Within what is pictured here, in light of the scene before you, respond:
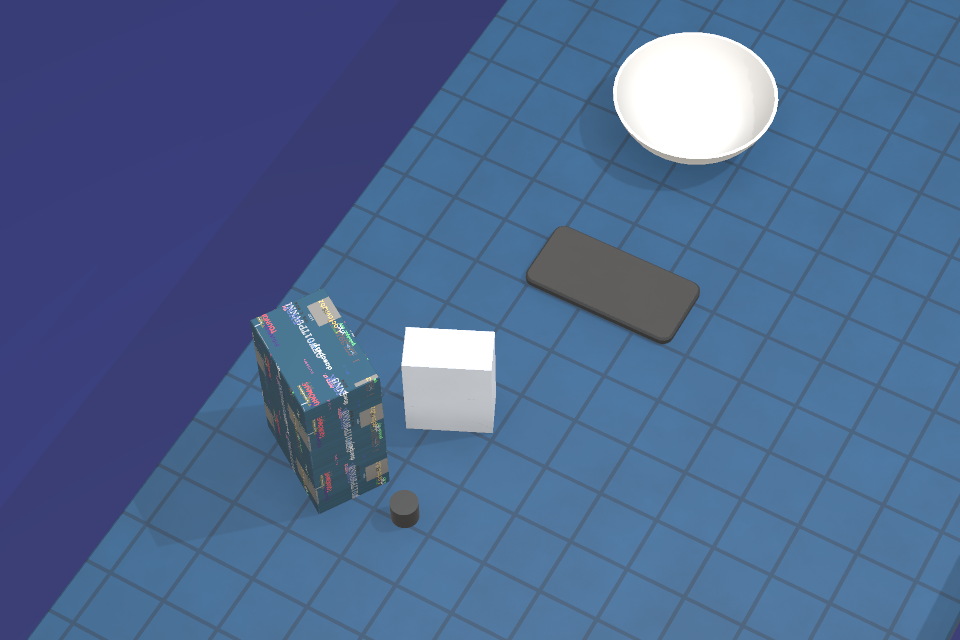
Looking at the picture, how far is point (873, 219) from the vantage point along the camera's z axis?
6.747 ft

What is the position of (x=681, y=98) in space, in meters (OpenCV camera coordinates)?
(0.184, -0.202, 2.133)

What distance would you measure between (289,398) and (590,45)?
55.2 centimetres

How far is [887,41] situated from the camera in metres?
2.173

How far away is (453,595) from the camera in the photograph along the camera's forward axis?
1.853m

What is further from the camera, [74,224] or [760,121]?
[74,224]

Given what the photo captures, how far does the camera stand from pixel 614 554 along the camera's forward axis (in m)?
1.871

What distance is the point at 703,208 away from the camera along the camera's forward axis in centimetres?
206.6

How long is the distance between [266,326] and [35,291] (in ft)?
3.431

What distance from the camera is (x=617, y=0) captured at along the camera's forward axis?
2.207 metres

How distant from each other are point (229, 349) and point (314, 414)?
3.206 feet

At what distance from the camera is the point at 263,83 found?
2969 millimetres

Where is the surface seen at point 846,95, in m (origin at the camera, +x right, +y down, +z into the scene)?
(0.336, -0.206, 2.137)

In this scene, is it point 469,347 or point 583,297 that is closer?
point 469,347

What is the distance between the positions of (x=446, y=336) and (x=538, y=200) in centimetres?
24.4

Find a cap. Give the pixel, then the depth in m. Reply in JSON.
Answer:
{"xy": [404, 508], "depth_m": 1.874}

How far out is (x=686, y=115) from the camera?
6.960ft

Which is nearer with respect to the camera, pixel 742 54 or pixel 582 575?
pixel 582 575
